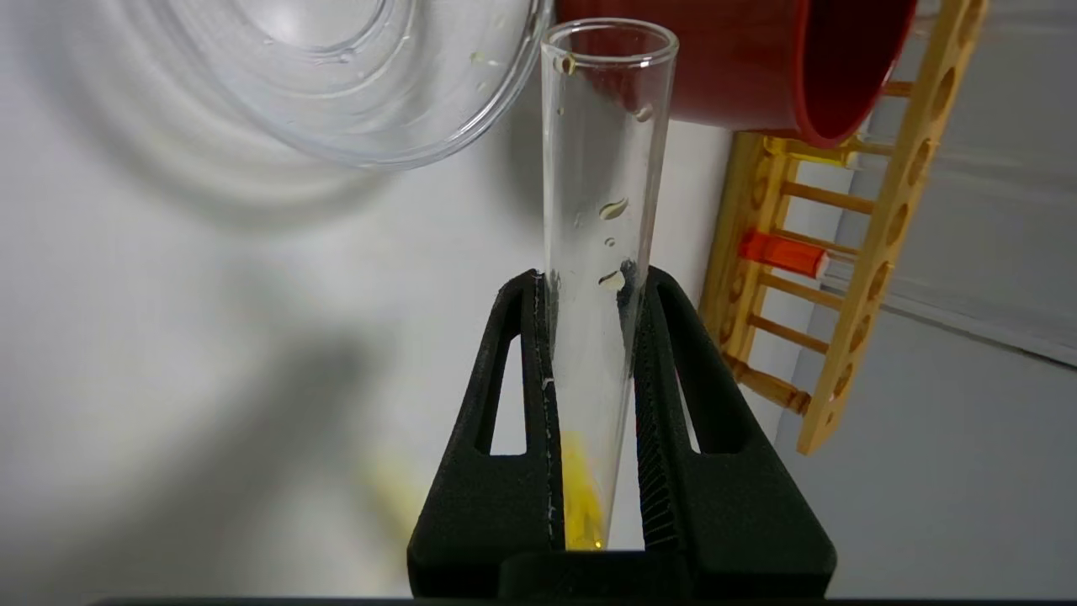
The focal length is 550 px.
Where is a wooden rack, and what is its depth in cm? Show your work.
Location: (764, 158)
Edge pixels: (728, 167), (905, 230)
Size in pixels = sqrt((905 - 728)^2 + (230 - 167)^2) = 188 px
Real size: about 9.3 cm
Depth = focal length * real size / size in pixels = 550 * 9.3 / 188 = 27.2 cm
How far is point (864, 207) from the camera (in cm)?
29.4
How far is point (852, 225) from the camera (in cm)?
46.3
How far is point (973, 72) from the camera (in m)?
0.38
